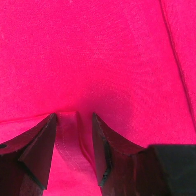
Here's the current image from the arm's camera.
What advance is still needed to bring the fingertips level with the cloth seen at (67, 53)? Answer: 1.1 inches.
